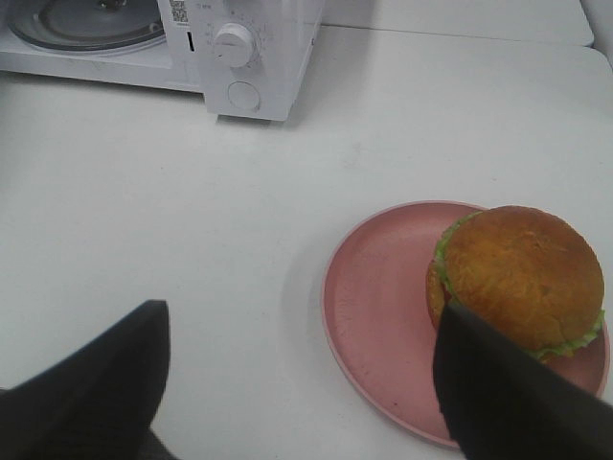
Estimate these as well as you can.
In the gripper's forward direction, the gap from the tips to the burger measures 15 centimeters.
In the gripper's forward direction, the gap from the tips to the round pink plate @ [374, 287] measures 24 centimeters.
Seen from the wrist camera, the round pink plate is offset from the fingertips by 6 centimeters to the right.
